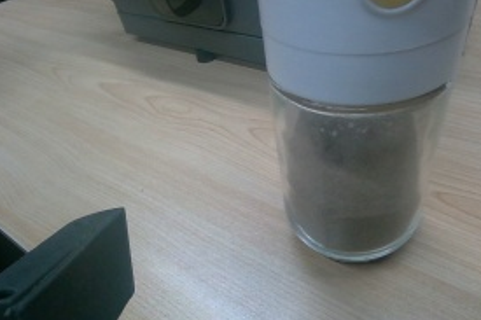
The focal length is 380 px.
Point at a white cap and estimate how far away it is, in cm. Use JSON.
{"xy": [359, 51], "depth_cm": 9.0}
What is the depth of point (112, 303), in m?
0.08
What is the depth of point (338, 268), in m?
0.16
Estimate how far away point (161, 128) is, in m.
0.25
